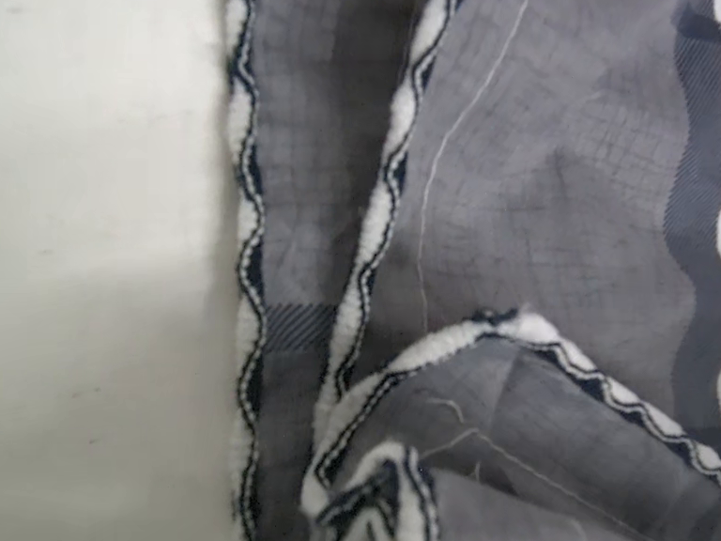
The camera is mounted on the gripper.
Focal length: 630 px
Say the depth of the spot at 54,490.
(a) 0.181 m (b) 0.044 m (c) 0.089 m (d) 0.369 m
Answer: c
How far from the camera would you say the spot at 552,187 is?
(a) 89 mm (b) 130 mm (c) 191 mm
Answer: b
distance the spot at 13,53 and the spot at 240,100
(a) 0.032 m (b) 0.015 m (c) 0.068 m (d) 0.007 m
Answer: a
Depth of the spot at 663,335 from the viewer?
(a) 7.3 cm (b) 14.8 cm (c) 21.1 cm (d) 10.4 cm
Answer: b
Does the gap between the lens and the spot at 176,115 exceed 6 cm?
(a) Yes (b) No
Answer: a
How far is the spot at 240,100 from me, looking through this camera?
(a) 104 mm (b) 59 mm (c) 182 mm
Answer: a
